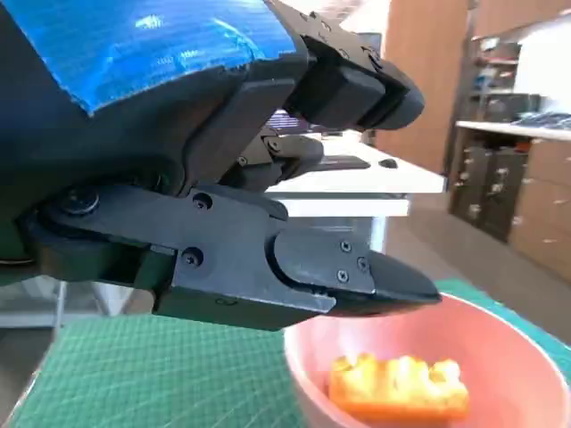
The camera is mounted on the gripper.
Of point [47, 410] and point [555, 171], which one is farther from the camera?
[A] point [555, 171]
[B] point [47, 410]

A

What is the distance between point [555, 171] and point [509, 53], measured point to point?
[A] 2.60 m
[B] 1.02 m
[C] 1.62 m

B

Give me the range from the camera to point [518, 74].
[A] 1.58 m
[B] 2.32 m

B

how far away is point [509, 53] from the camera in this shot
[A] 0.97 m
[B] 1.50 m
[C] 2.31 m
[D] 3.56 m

C

